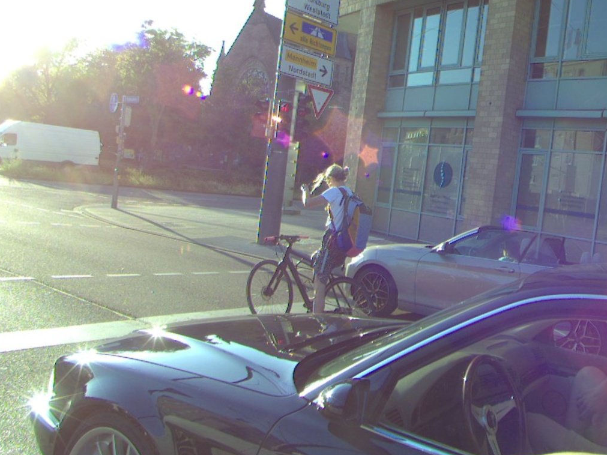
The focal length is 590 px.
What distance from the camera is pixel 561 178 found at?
523 inches

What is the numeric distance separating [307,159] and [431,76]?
2307 inches

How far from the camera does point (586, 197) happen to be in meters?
12.6

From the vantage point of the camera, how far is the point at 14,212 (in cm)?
1587

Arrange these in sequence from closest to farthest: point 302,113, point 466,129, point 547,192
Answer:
point 547,192
point 466,129
point 302,113

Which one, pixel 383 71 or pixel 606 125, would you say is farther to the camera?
pixel 383 71

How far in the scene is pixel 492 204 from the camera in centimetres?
1379

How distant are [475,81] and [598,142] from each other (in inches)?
144

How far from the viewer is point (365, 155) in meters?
18.4

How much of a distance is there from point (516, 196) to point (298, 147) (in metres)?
11.3

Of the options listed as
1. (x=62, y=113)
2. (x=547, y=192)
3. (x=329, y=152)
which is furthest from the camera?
(x=62, y=113)

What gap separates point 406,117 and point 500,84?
390 cm

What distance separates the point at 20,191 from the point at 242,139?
34.9m

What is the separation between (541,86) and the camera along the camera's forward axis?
13574 mm

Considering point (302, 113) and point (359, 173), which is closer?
point (359, 173)

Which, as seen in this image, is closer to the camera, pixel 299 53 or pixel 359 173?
pixel 299 53

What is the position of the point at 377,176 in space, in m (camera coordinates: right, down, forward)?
(2.38, -1.55, 18.64)

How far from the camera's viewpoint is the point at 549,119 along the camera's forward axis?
13.4m

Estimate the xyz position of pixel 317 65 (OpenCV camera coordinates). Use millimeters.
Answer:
(344, -3609, 13781)

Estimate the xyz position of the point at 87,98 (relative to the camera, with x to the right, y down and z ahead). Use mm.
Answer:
(-21956, -13081, 66397)

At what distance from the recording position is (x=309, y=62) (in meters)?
13.7

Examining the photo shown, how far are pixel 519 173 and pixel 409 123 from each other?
4415 millimetres

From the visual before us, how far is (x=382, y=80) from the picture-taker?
18.3m
